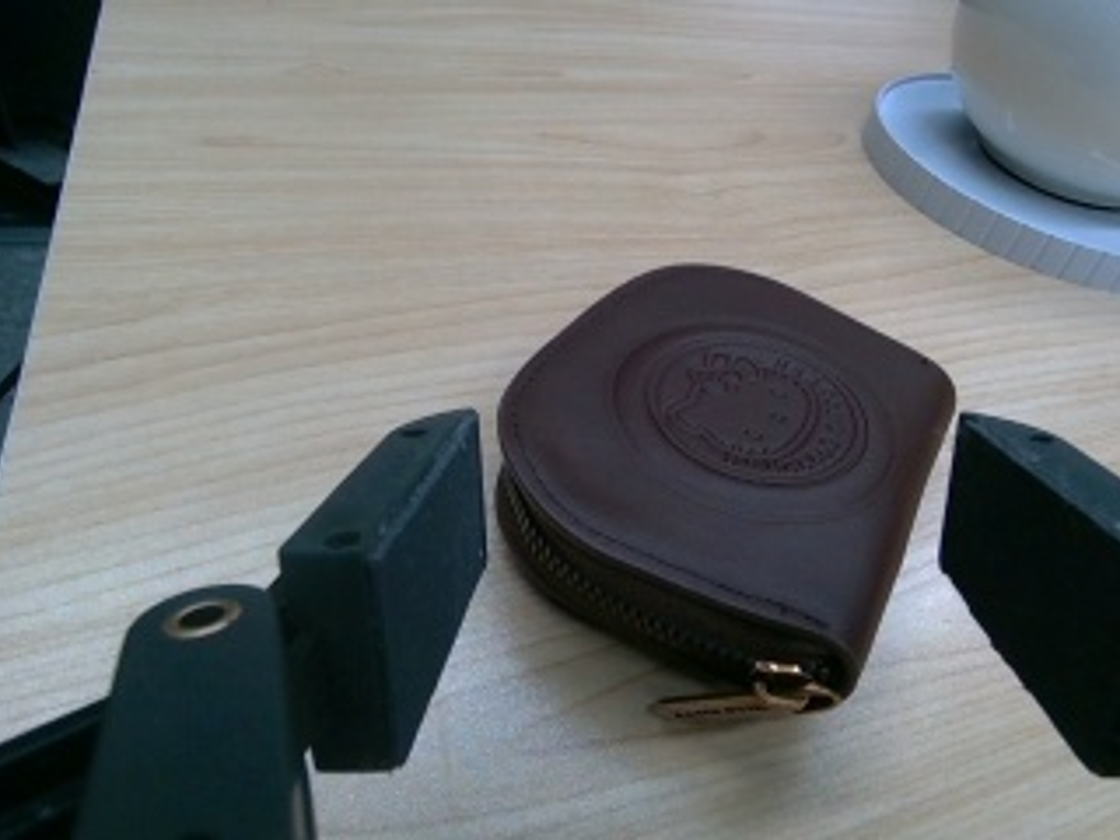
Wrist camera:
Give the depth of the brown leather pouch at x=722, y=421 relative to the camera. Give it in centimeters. 16 cm or so.
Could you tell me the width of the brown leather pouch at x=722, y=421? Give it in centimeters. Just about 8 cm.
